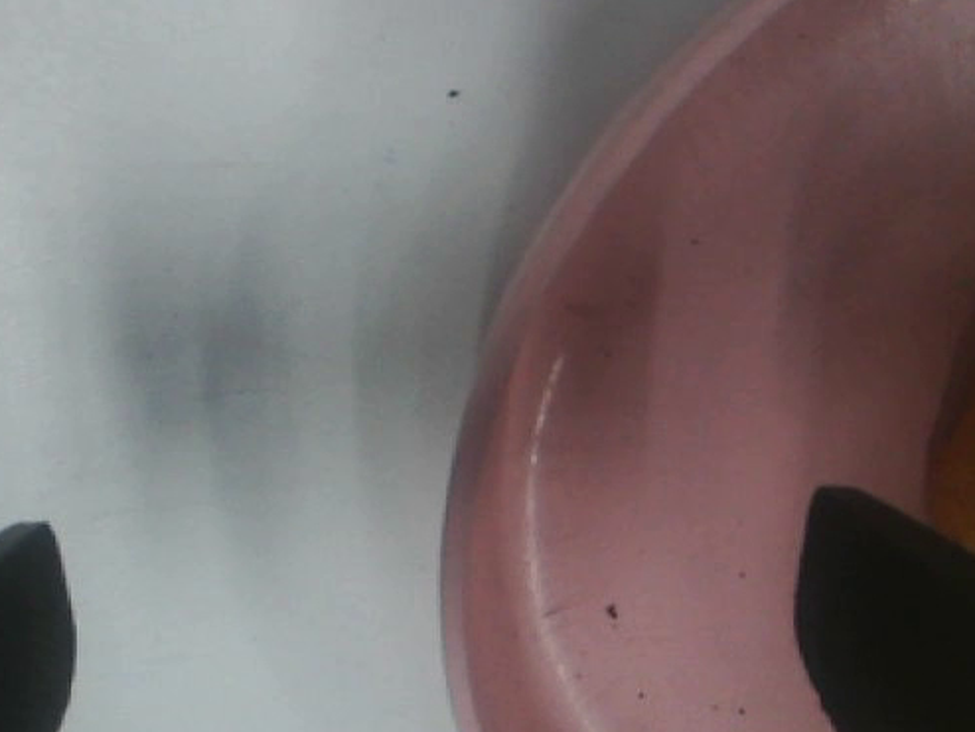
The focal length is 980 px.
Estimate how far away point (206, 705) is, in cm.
16.4
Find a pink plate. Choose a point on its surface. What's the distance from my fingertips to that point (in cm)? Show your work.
Where the fingertips would meet: pixel (417, 577), depth ~ 12.0 cm
Pink plate: pixel (672, 478), depth ~ 15.9 cm
Ahead = object depth - fingertip depth = 15.9 - 12.0 = 3.9 cm
Right of the fingertips ~ 4.1 cm
Down from the fingertips ~ -0.6 cm
Distance = sqrt(ahead**2 + right**2 + down**2) = sqrt(3.9**2 + 4.1**2 + (-0.6)**2) = 5.7 cm
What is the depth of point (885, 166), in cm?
14.7
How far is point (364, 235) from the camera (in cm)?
14.5
